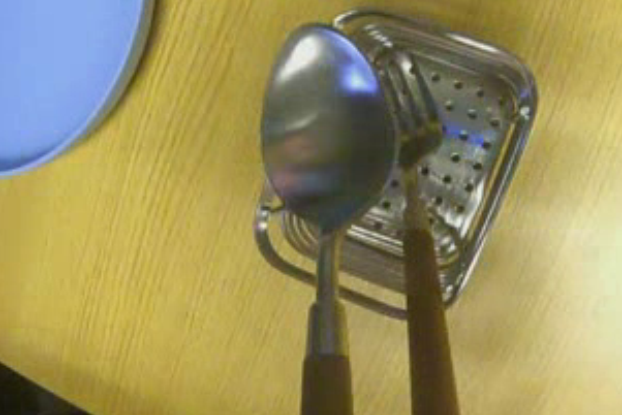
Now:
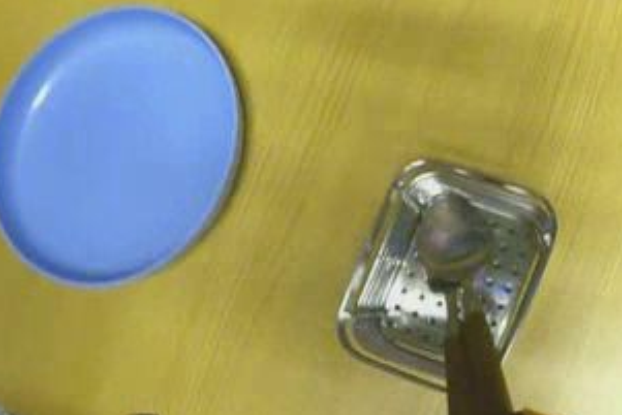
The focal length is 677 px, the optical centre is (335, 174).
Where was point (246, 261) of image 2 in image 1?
[167, 136]
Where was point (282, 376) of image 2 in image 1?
[214, 270]
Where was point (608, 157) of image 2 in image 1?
[598, 8]
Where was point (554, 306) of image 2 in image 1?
[532, 187]
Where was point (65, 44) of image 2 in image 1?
out of view
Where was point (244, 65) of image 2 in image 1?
out of view
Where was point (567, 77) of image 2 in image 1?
out of view
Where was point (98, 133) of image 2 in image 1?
out of view
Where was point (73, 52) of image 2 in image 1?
out of view
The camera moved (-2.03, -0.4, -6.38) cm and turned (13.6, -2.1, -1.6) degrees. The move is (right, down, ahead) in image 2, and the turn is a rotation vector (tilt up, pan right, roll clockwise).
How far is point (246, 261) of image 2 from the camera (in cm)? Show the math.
In image 1: (167, 136)
Lens distortion: too large to triangulate
Depth by eye ≈ 39.4 cm
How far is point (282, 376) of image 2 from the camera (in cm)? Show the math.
In image 1: (214, 270)
Lens distortion: too large to triangulate
Depth by eye ≈ 37.2 cm
